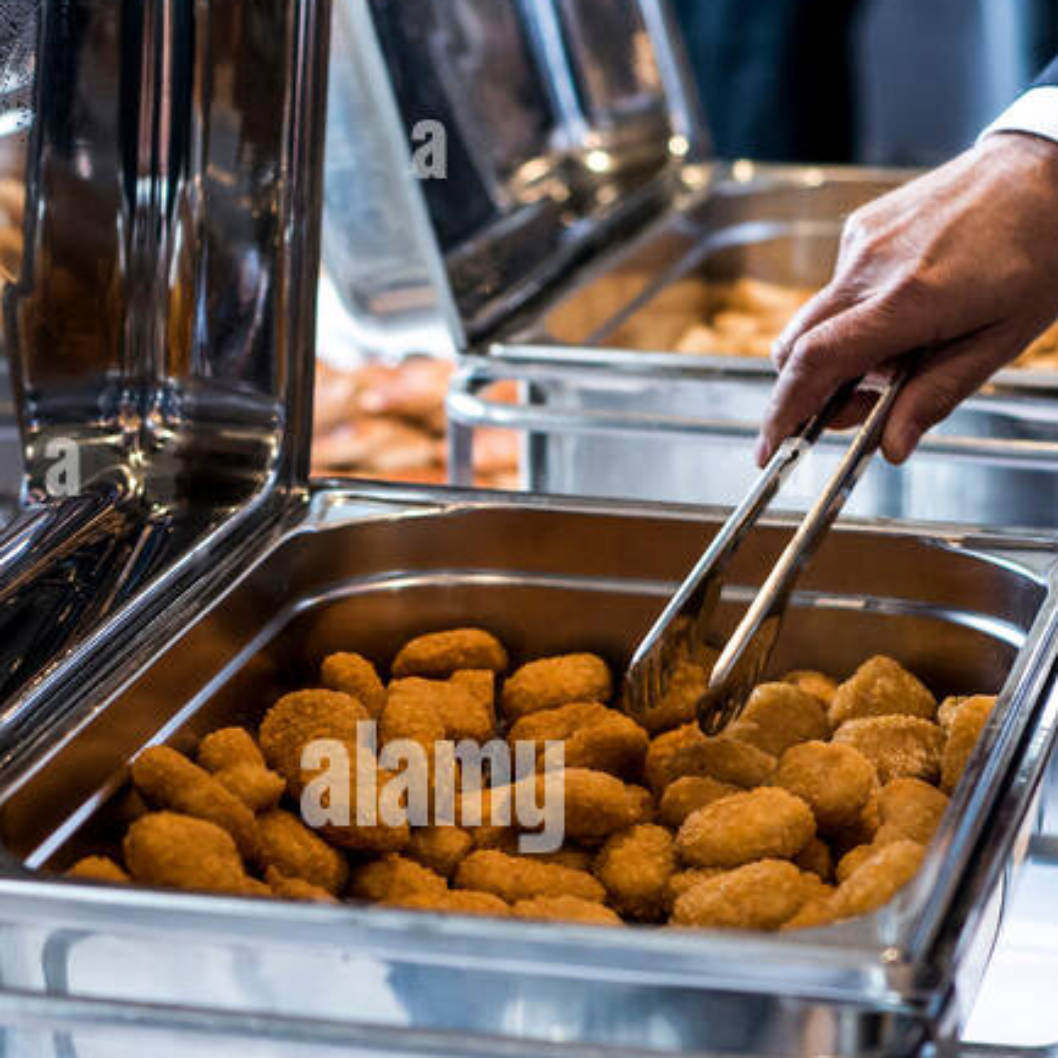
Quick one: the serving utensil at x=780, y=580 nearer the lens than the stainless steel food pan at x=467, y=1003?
No

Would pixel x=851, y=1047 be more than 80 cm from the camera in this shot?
Yes

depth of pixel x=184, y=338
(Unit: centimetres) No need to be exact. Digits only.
195

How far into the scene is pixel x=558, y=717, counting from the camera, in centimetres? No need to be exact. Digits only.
185

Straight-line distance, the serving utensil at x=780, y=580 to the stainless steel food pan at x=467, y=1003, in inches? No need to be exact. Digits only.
16

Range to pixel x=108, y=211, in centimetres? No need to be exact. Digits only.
188

